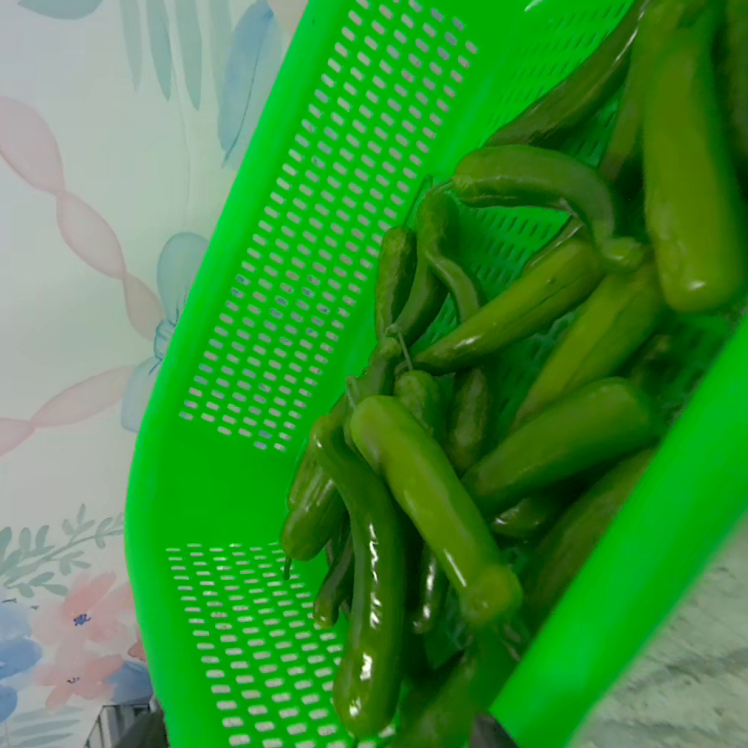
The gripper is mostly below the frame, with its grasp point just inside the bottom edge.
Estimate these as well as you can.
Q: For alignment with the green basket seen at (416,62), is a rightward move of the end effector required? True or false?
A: true
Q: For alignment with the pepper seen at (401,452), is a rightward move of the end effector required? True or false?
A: true
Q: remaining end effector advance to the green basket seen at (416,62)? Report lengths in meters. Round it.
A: around 0.27 m
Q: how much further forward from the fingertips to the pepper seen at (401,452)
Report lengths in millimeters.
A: around 87 mm
